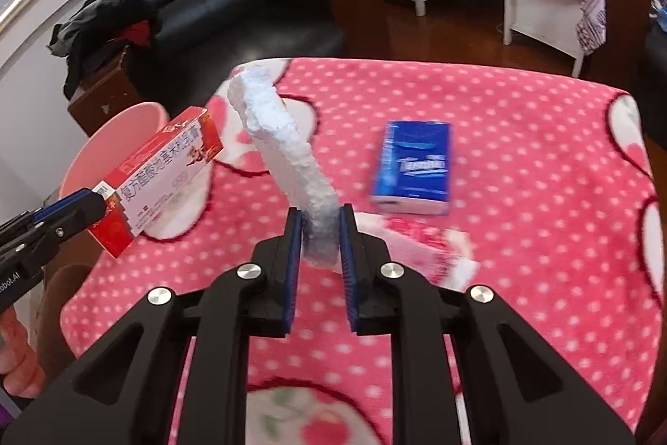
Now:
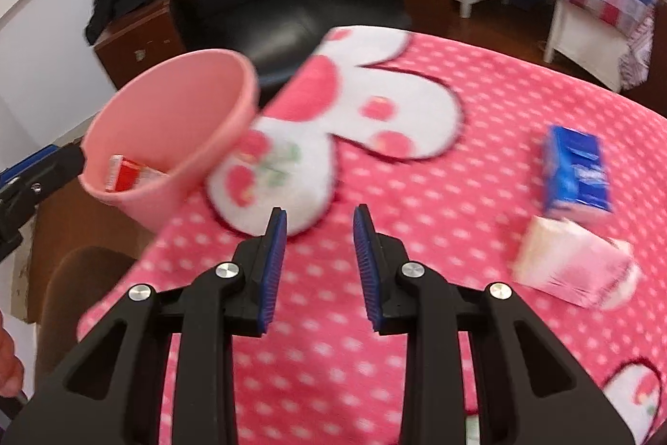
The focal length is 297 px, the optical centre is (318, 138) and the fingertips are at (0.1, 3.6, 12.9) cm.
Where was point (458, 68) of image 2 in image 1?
[323, 84]
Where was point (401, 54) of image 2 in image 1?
[279, 80]
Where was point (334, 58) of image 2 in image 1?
[225, 96]
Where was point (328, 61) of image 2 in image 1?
[220, 99]
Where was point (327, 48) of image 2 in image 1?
[223, 87]
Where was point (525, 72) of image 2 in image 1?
[388, 72]
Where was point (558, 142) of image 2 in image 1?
[389, 138]
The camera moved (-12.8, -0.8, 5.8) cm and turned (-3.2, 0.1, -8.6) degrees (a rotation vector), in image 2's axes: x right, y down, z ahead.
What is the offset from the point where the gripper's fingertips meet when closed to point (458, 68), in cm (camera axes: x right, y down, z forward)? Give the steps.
Same point in image 1: (323, 84)
Lens distortion: too large to triangulate
Estimated depth: about 27.7 cm
Right of the camera: about 14.4 cm
Down from the camera: about -7.2 cm
Offset = (right, down, depth) - fingertips = (14.4, -7.2, 27.7) - (0.1, 3.6, 12.9) = (14.3, -10.8, 14.8) cm
Between the fingers? no
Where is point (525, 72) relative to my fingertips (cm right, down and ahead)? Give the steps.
Same point in image 1: (388, 72)
Lens distortion: too large to triangulate
Estimated depth: about 24.7 cm
Right of the camera: about 21.4 cm
Down from the camera: about -6.9 cm
Offset = (right, down, depth) - fingertips = (21.4, -6.9, 24.7) - (0.1, 3.6, 12.9) = (21.3, -10.5, 11.8) cm
Between the fingers? no
